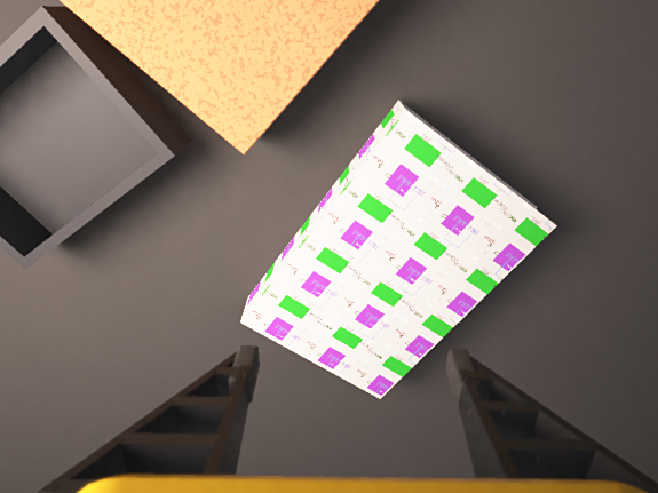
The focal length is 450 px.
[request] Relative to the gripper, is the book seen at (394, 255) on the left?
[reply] no
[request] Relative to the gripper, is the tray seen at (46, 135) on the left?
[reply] yes
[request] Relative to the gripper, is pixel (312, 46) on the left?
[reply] yes
